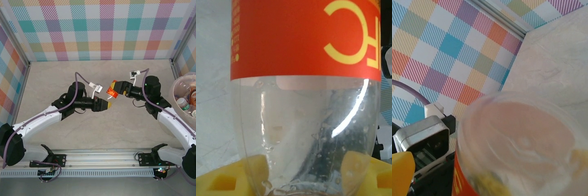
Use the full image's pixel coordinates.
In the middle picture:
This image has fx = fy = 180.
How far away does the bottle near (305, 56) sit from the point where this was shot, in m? Approx. 0.057 meters.
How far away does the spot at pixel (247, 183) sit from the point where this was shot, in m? Approx. 0.066 meters.
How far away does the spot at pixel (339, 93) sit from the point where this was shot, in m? Approx. 0.060 meters.
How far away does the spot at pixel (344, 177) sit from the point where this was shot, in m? Approx. 0.061 meters.
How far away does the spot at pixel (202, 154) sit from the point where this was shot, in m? Approx. 0.276 meters.
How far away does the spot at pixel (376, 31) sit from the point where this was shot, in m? Approx. 0.067 meters.
